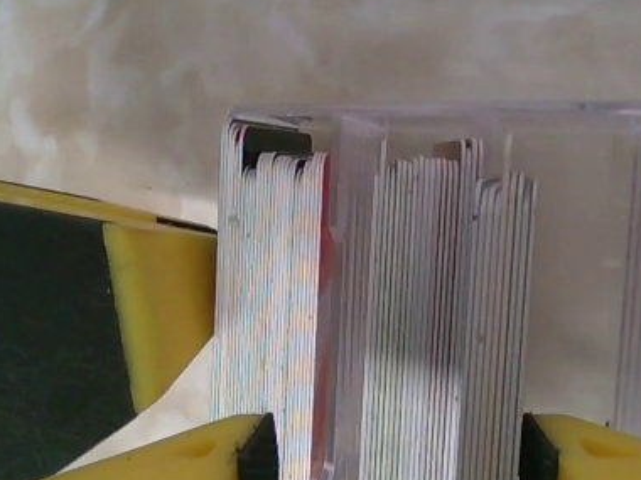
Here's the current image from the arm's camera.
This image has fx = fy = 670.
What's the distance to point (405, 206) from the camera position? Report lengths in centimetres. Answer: That's 10.6 centimetres.
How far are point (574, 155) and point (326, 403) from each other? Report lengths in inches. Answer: roughly 3.1 inches
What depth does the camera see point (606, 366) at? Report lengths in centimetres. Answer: About 15.0 centimetres.
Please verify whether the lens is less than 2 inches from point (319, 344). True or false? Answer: False
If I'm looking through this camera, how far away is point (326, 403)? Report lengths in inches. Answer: About 5.3 inches.
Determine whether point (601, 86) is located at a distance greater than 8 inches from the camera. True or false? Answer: False
